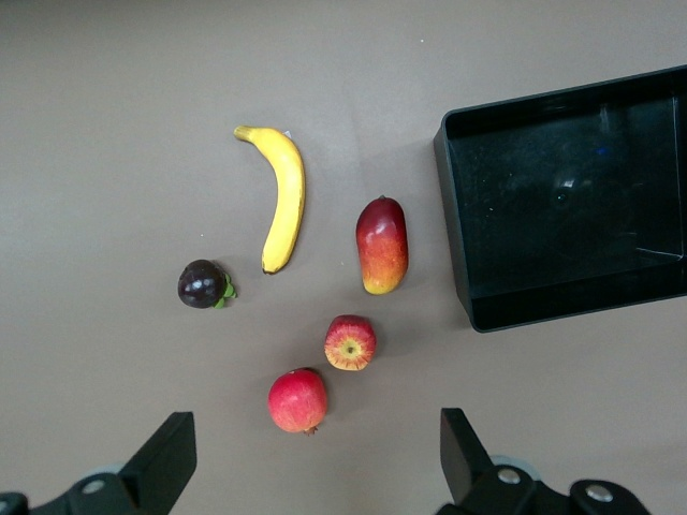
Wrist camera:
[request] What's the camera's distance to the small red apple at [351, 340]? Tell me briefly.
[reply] Somewhere near 512 mm.
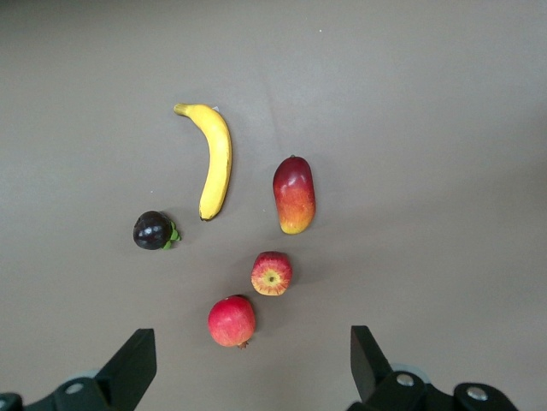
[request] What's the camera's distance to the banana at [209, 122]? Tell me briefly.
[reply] Somewhere near 513 mm.
